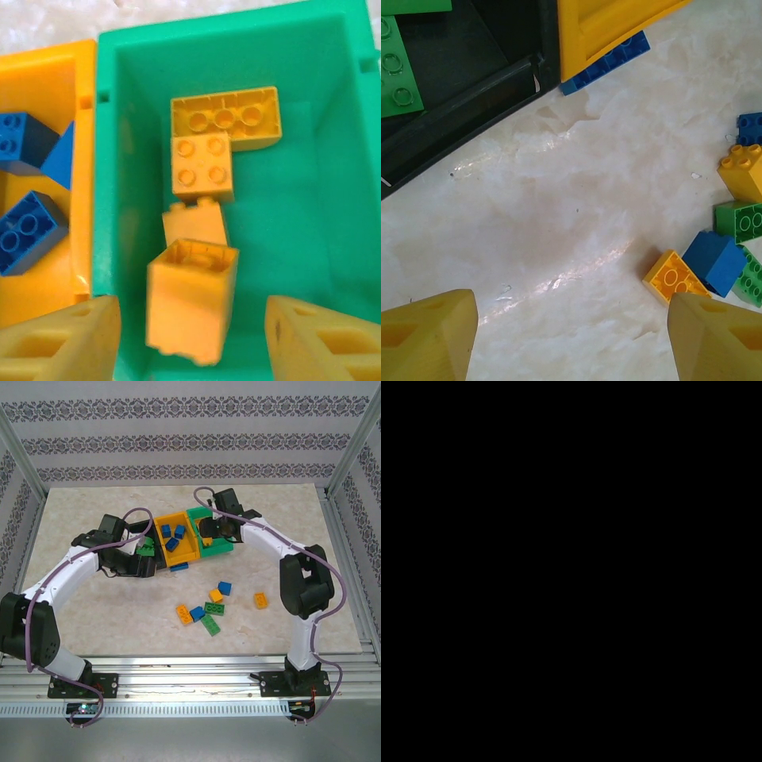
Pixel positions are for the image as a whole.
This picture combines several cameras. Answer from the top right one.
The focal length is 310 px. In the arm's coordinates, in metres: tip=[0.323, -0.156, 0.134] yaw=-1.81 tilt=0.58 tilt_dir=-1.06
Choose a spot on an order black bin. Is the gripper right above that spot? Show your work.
Order black bin: at (456, 119)
Where the gripper would land: (491, 234)
Error right in the picture ≈ -0.024 m
Error up in the picture ≈ 0.065 m
Picture right, in the arm's axes = (cos(yaw), sin(yaw)) = (cos(-1.81), sin(-1.81)) = (-0.237, -0.972)
Picture up, in the arm's axes = (-sin(yaw), cos(yaw)) = (0.972, -0.237)
Move = error right × picture right + error up × picture up = -0.024 × (-0.237, -0.972) + 0.065 × (0.972, -0.237) = (0.069, 0.008) m
Goal = tip + move = (0.323, -0.156) + (0.069, 0.008) = (0.392, -0.148) m
Length of the move = √(0.069² + 0.008²) = 0.069 m
Lined up (within 0.02 m)? 0.069 ≥ 0.02, so no
